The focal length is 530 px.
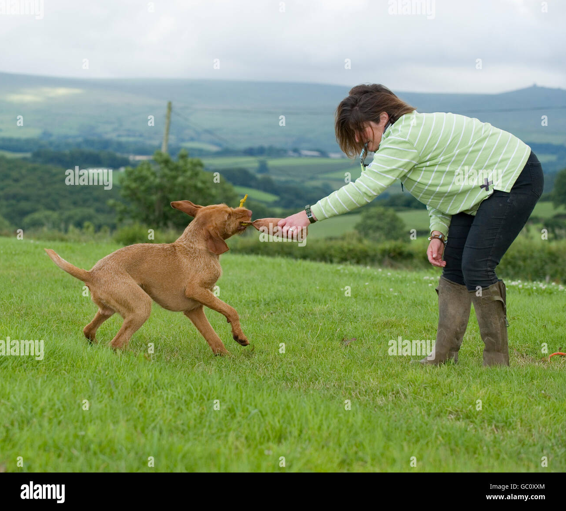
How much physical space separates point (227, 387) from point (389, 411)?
1.25 m

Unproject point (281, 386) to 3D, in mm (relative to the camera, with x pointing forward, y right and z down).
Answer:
(4496, -15, 1114)

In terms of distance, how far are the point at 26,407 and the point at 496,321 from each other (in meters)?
4.05

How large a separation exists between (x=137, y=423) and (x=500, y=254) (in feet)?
11.6

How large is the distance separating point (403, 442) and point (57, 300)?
5.84 m

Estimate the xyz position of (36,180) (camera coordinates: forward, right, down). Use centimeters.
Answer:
(7392, -3448, -1047)

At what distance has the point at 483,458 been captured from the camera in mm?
3241

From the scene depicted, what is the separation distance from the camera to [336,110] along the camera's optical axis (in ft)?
16.1

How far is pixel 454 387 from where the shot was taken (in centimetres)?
449

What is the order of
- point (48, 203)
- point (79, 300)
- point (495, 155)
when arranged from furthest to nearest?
point (48, 203) → point (79, 300) → point (495, 155)

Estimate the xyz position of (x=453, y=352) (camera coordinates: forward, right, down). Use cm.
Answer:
(553, 179, 102)

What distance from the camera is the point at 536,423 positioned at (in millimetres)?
3817

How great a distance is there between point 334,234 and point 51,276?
78.2 ft

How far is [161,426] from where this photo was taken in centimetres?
336

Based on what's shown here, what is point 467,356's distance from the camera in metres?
5.79

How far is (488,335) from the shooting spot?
513 cm

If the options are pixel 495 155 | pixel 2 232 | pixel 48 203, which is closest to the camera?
pixel 495 155

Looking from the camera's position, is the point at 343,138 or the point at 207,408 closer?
the point at 207,408

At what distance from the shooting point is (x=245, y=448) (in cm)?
317

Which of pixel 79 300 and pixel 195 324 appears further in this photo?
pixel 79 300

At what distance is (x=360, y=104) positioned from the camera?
4.78 metres

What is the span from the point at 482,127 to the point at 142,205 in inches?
1406

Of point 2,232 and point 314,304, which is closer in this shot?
point 314,304
